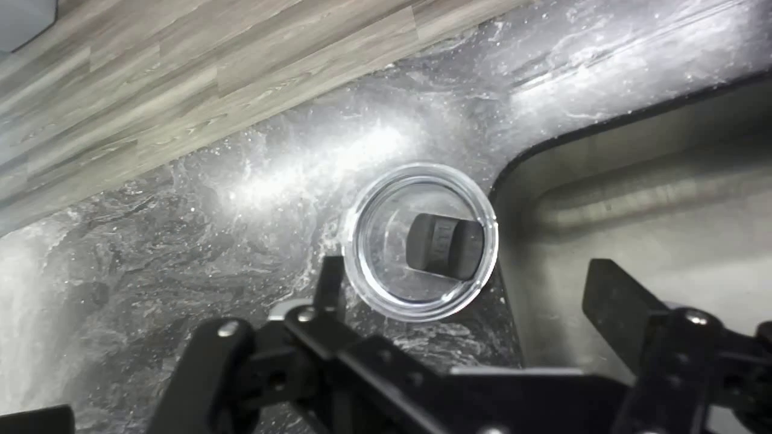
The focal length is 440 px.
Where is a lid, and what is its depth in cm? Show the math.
Pixel: (386, 242)
Endpoints: (420, 162), (420, 322)
Span in pixels = 322 - 162 = 160 px
Real span: about 9.2 cm
Depth = focal length * real span / span in pixels = 440 * 9.2 / 160 = 25.3 cm
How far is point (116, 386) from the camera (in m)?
0.341
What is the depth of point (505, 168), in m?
0.243
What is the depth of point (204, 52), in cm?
160.7
